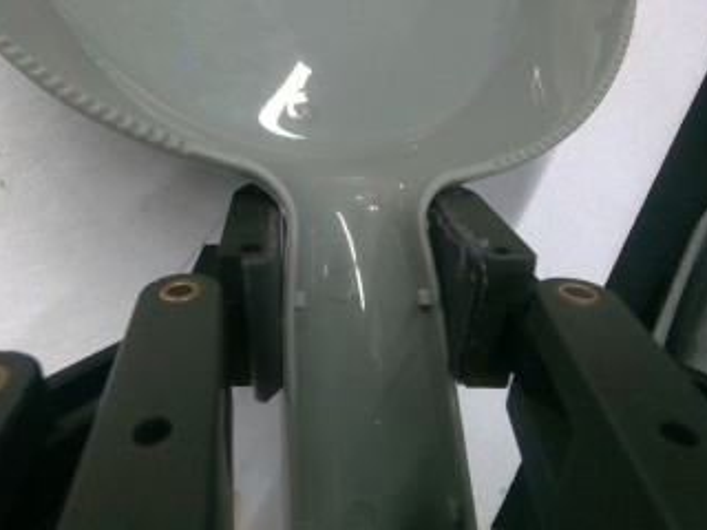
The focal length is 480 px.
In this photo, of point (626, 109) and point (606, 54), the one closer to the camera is point (606, 54).
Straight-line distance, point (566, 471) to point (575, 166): 12 centimetres.
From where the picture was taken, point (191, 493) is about 5 centimetres away.
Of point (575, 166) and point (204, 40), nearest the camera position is point (204, 40).
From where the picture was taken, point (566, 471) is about 7 centimetres away.
